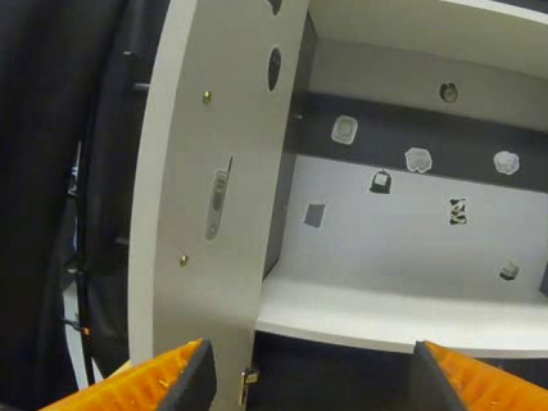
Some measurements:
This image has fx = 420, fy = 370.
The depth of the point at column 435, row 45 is 572 mm.
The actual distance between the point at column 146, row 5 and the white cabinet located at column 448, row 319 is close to 874 mm.
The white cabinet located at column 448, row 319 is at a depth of 502 mm.
